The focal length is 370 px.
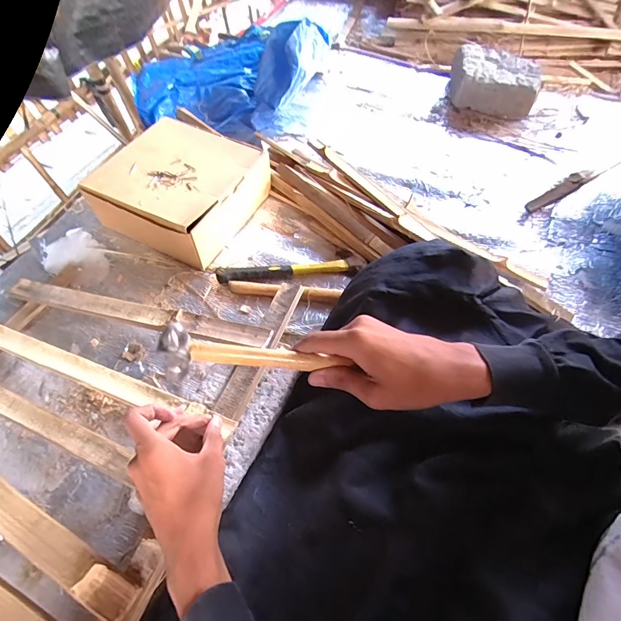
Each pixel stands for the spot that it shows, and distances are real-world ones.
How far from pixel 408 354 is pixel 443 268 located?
0.633 ft

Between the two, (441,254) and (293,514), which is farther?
(441,254)

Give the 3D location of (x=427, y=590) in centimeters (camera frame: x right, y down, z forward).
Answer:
(9.8, 23.6, 31.4)

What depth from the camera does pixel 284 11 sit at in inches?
51.71

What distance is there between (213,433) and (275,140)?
73.2cm

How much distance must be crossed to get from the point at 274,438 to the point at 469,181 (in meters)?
0.68

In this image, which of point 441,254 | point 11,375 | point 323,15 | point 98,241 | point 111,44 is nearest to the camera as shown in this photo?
point 441,254

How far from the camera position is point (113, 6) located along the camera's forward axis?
3.651 ft

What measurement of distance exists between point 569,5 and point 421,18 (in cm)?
40.0

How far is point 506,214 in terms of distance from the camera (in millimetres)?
756

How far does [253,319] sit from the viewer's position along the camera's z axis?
65.7cm

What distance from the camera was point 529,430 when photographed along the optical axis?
371 millimetres

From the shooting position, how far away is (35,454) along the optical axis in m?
0.53

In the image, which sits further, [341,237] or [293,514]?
[341,237]

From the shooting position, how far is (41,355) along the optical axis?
0.57 m

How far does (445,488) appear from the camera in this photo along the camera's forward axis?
0.36 meters

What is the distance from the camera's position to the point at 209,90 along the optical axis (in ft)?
3.02

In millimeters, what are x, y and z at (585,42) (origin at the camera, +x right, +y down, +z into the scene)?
(764, -743, 1034)

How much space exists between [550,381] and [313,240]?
516mm

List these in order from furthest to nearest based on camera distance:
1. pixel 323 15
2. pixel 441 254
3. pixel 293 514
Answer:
pixel 323 15 > pixel 441 254 > pixel 293 514

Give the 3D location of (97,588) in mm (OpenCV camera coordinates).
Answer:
(-207, 271, 362)

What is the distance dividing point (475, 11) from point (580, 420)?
4.035 ft

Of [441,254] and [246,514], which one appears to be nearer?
[246,514]
